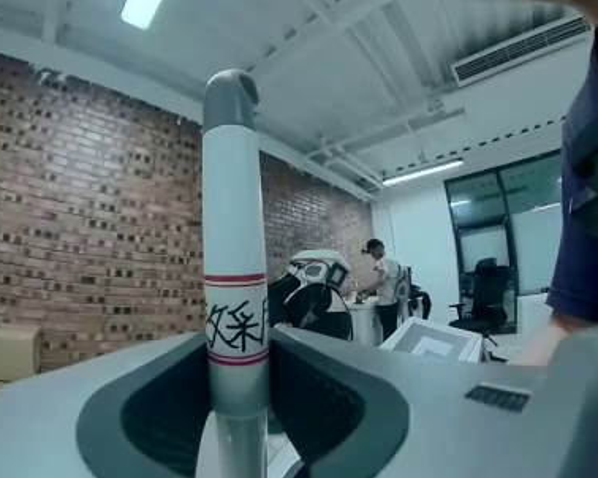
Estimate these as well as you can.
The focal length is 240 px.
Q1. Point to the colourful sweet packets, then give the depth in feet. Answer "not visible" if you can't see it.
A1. not visible

Q2. Which lies at a shorter distance from the camera: point (162, 122) or the brick wall at pixel (54, 236)? Reply in plain English. Answer "not visible" if you can't see it.
A2. Of point (162, 122) and the brick wall at pixel (54, 236), the one in front from the camera's view is the brick wall at pixel (54, 236).

